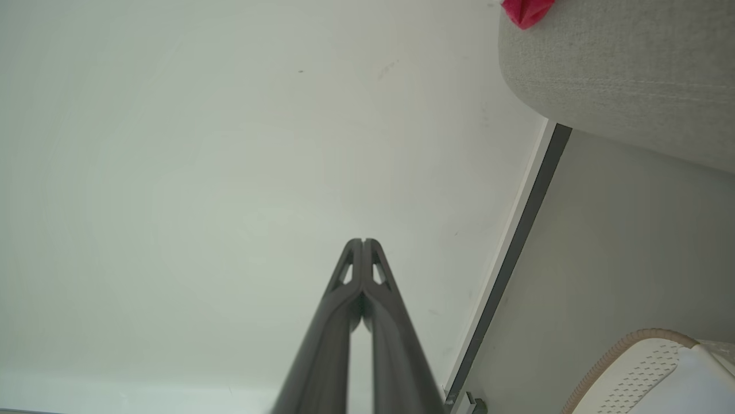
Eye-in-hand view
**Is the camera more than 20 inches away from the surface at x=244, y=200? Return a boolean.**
True

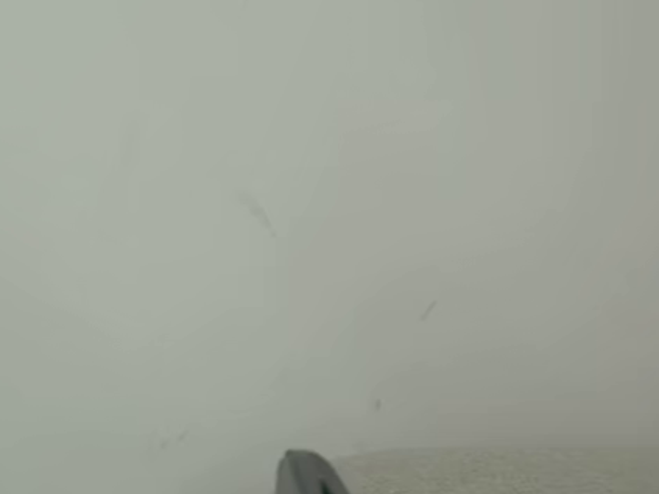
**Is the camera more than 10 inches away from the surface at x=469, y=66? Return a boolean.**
True

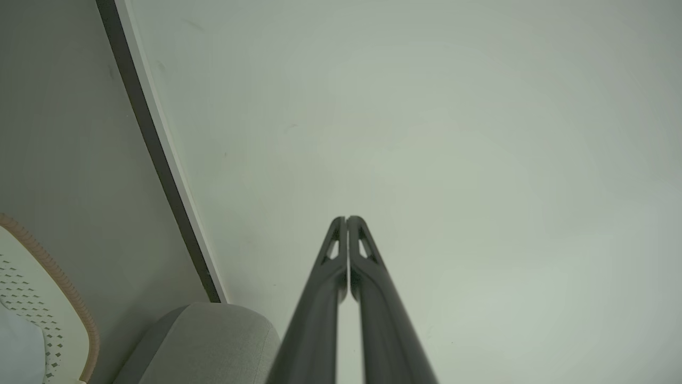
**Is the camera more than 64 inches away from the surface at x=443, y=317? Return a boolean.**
False

